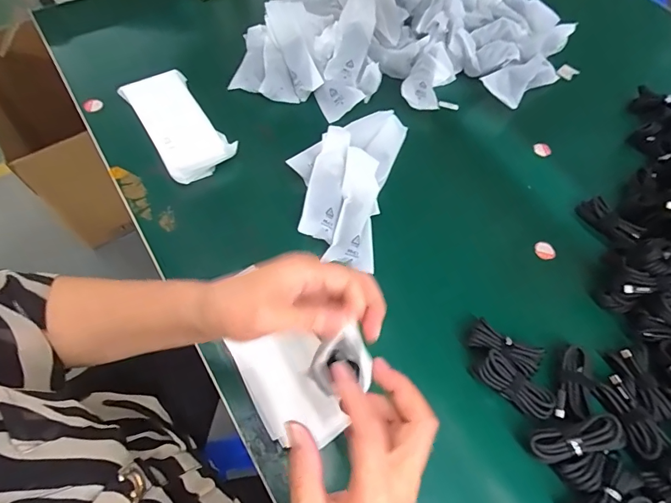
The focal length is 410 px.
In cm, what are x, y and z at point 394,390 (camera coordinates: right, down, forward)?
(3.9, 9.2, 27.0)

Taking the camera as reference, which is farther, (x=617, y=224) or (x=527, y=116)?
(x=527, y=116)

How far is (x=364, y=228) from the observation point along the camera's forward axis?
0.467m

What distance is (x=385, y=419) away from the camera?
28.1 centimetres

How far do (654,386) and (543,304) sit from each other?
13.5 cm

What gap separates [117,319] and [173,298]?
2.35 inches

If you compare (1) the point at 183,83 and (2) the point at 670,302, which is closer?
(2) the point at 670,302

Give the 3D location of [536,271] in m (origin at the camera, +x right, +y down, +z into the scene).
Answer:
(0.256, 0.026, 0.521)

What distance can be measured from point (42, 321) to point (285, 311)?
214 millimetres

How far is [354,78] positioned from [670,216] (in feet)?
1.439

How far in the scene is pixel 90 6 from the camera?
0.687 meters

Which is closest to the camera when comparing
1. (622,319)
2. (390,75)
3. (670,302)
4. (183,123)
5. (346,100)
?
(670,302)

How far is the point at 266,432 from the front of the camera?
38.8cm

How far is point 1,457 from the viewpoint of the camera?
0.726 feet

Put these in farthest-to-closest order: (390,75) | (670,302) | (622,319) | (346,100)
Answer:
(390,75) → (346,100) → (622,319) → (670,302)

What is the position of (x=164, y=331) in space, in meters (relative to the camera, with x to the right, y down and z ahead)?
(-0.132, 0.062, 0.315)

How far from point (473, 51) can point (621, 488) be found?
58.6 centimetres

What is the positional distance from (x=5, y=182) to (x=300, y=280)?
1.579m

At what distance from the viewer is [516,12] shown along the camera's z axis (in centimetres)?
69.4

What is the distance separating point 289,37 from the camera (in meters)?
0.606

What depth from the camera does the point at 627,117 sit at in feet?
2.048

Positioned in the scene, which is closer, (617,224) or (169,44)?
(617,224)

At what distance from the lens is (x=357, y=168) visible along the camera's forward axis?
0.498 metres
